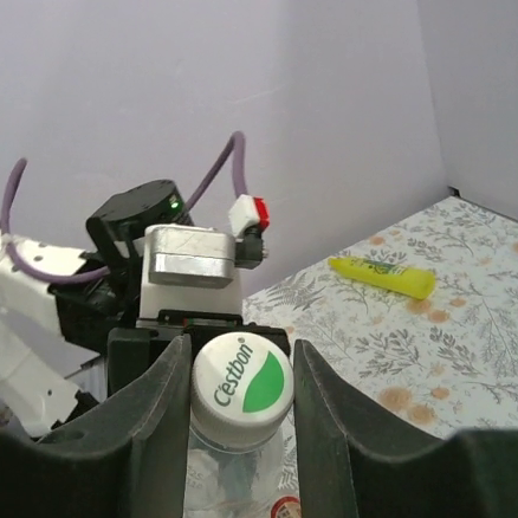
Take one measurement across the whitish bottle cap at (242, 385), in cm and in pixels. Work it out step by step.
Real size: about 3.4 cm
Edge pixels: (242, 332), (242, 448)
Apparent size = 448 - 332 = 116 px
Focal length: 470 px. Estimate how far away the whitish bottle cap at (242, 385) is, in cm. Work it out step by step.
Distance from the camera = focal length * real size / apparent size = 470 * 3.4 / 116 = 13.8 cm
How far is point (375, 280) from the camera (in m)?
0.772
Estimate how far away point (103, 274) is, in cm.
37.8
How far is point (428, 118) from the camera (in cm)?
89.6
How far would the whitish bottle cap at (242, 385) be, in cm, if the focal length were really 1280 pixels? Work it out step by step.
Distance from the camera = focal length * real size / apparent size = 1280 * 3.4 / 116 = 37.5 cm
